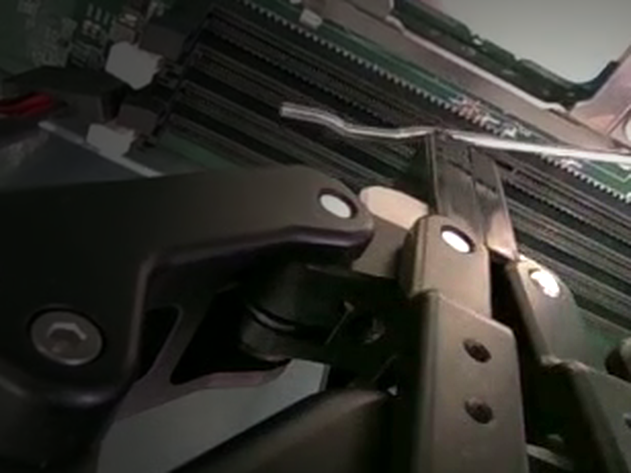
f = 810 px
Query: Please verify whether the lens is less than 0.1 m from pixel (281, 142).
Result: nope
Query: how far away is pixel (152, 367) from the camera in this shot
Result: ~0.10 m
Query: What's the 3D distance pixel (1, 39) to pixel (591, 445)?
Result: ~0.15 m
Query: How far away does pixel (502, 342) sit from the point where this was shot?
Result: ~0.10 m
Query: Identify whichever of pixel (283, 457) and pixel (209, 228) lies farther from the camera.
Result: pixel (209, 228)
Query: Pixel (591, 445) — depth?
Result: ~0.09 m
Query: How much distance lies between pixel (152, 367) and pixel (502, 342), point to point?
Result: ~0.04 m
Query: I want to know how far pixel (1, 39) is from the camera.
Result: ~0.18 m
